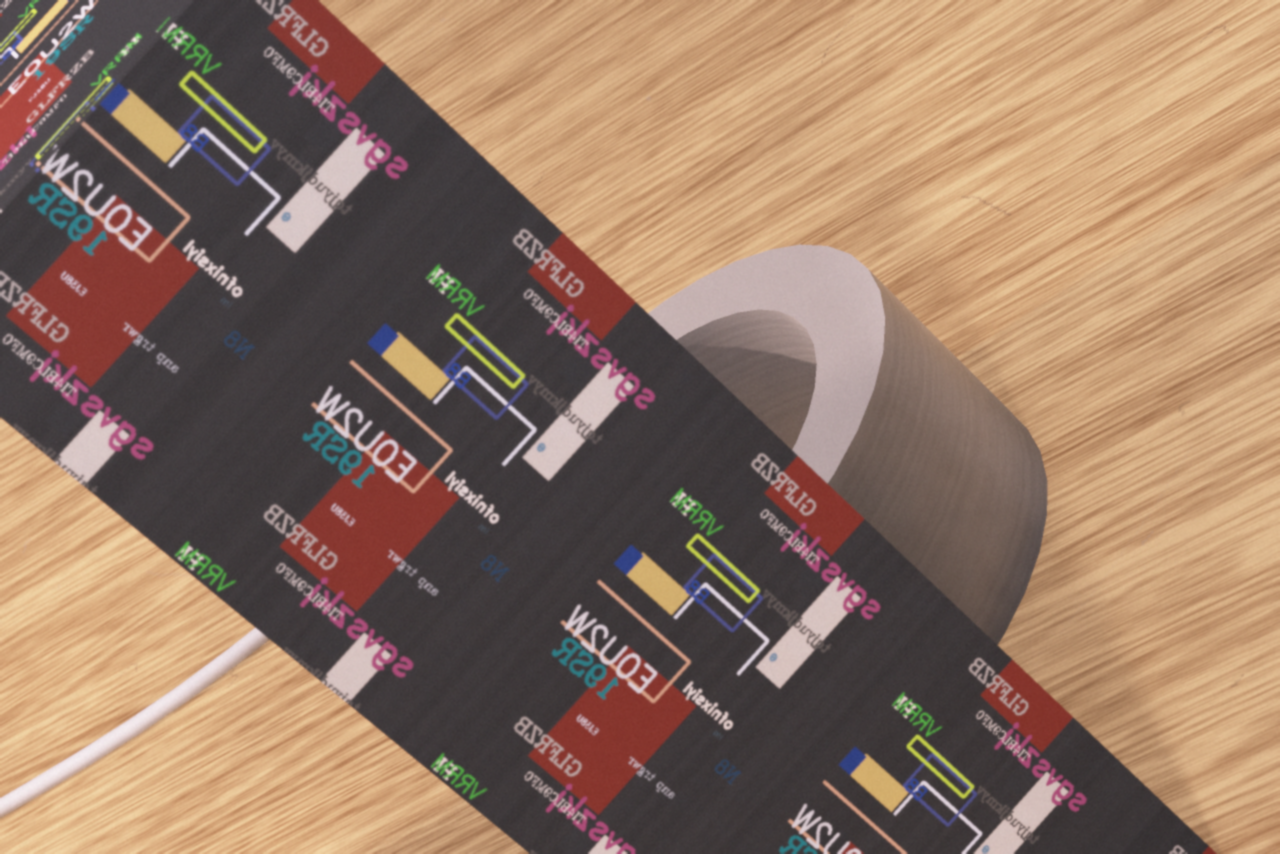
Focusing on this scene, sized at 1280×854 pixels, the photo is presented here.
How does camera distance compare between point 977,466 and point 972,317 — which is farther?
point 972,317

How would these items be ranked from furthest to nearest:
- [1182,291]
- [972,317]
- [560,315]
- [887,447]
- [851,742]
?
[972,317] > [1182,291] > [887,447] > [851,742] > [560,315]

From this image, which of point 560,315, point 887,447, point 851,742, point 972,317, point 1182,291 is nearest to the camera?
point 560,315

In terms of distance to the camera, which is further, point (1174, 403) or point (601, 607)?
point (1174, 403)

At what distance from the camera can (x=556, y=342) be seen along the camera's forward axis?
473 millimetres

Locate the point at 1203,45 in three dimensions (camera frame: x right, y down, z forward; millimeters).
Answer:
(114, -77, 701)

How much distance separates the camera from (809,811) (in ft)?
1.667

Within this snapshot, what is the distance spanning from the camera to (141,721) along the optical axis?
0.837 meters

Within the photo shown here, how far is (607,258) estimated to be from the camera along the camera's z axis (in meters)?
0.831

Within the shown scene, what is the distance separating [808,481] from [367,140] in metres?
0.084

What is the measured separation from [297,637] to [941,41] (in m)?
0.351

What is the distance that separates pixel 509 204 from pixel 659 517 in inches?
2.04

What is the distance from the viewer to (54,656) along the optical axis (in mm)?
908

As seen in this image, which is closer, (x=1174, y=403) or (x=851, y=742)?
(x=851, y=742)

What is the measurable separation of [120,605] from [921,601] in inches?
17.05

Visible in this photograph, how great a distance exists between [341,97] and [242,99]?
0.013 meters

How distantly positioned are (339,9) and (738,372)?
1.441 feet

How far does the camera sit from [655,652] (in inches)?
19.36

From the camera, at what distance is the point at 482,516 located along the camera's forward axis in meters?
0.476

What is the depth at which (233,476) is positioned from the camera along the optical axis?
18.18 inches

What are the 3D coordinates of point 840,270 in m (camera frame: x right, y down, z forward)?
(0.037, -0.029, 0.641)

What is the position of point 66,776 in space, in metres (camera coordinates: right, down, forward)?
(-0.141, 0.086, 0.851)

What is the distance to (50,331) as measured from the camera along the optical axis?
44.7 centimetres
